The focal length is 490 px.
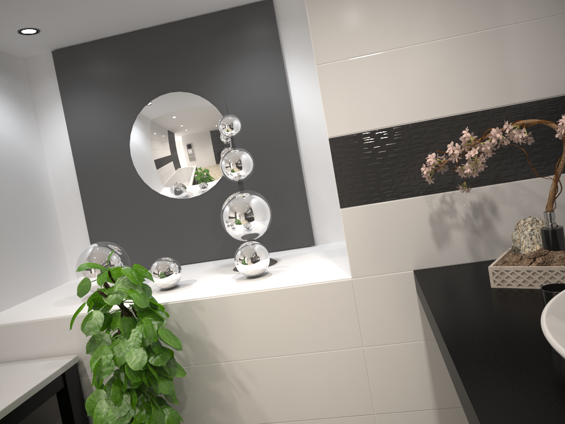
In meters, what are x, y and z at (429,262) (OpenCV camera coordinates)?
(0.56, 0.26, 1.88)

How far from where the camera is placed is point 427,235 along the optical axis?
6.12 ft

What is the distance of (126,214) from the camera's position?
294cm

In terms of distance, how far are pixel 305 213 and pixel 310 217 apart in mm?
46

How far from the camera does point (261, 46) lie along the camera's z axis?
2.72 m

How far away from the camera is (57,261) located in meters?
2.97

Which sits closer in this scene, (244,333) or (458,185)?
(458,185)

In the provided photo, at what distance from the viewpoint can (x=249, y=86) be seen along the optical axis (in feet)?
9.02

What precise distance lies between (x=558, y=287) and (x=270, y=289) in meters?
1.15

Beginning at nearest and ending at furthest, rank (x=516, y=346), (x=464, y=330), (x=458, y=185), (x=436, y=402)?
(x=516, y=346), (x=464, y=330), (x=458, y=185), (x=436, y=402)

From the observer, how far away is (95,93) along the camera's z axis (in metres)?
2.90

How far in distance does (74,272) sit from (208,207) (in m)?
0.98

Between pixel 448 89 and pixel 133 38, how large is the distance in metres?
1.87

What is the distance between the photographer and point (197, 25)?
2.76 meters

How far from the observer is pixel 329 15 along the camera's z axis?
6.07ft

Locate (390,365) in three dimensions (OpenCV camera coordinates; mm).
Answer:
(427, 670, 1935)

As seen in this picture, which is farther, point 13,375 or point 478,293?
point 13,375

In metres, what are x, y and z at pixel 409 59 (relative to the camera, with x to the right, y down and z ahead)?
(0.47, -0.51, 1.82)

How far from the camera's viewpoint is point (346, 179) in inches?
74.7

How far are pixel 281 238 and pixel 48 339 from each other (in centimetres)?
127

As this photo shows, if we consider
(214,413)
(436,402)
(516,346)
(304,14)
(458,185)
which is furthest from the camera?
(304,14)

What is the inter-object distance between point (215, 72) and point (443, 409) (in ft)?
6.66
